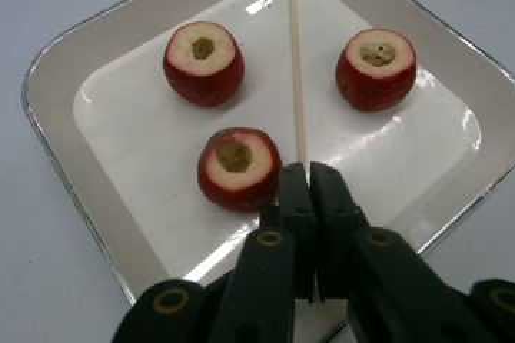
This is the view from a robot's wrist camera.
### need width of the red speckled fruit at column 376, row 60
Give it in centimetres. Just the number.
2.8

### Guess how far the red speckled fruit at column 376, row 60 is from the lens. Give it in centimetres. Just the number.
11.9

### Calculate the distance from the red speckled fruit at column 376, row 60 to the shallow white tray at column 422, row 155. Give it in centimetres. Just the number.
4.1

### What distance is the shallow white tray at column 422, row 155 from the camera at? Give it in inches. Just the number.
4.8

